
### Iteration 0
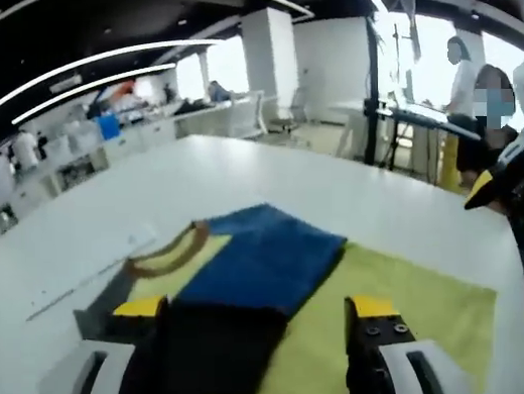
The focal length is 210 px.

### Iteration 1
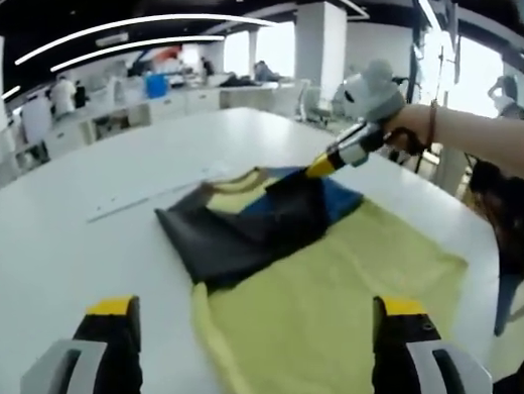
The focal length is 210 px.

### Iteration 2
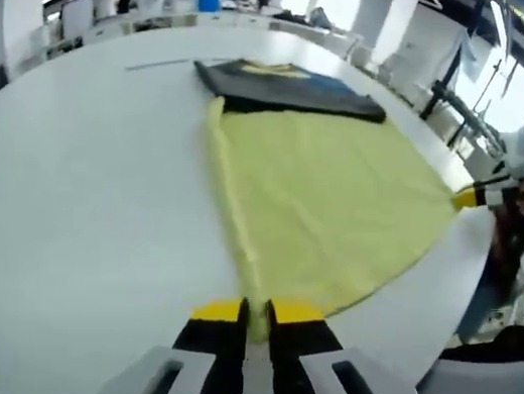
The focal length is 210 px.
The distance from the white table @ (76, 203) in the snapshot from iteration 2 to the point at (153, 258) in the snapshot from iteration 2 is 4 inches.
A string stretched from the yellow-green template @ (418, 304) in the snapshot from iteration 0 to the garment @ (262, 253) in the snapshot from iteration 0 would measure 8 inches.
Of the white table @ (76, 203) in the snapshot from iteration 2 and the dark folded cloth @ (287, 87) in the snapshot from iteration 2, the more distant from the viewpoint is the dark folded cloth.
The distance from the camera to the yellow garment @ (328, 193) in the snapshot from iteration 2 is 7 inches.
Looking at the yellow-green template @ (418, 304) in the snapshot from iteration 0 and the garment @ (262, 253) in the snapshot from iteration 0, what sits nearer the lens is the yellow-green template.
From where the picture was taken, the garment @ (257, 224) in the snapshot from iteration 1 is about 11 inches away.
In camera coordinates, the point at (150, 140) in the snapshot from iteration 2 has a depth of 7 inches.
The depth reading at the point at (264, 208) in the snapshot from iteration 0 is 13 inches.
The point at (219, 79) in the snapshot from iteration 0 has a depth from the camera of 195 inches.
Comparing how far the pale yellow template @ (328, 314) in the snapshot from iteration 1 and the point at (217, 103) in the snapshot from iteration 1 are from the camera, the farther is the point at (217, 103) in the snapshot from iteration 1.
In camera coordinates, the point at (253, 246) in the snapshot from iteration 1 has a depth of 10 inches.
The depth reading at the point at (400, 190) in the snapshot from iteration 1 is 16 inches.
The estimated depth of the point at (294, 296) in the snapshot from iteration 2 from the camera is 5 inches.
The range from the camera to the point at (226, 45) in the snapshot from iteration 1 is 207 inches.
